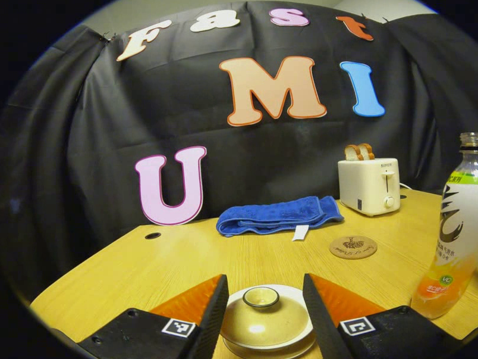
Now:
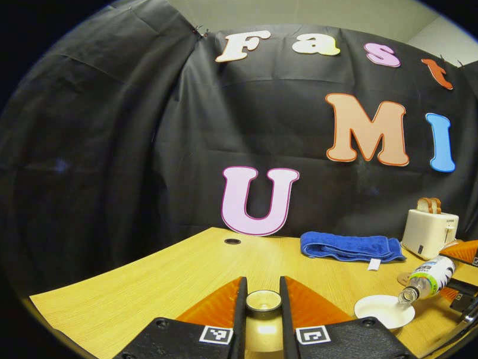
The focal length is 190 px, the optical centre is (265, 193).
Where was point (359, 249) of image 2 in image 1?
[282, 216]
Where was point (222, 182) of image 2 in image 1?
[136, 177]
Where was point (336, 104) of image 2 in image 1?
[231, 69]
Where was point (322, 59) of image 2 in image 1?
[220, 32]
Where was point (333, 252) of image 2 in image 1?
[251, 225]
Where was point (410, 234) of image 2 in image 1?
[345, 189]
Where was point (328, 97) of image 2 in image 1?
[222, 64]
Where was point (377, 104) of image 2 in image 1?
[280, 61]
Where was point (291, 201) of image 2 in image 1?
[204, 179]
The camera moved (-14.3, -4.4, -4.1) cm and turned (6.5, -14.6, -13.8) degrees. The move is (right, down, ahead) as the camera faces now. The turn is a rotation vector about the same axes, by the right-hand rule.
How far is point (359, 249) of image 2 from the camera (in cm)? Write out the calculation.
Match in image 1: (282, 216)
Lens distortion: too large to triangulate
Depth by eye ≈ 52.3 cm
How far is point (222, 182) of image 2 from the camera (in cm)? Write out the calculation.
Match in image 1: (136, 177)
Lens distortion: too large to triangulate
Depth by eye ≈ 82.9 cm
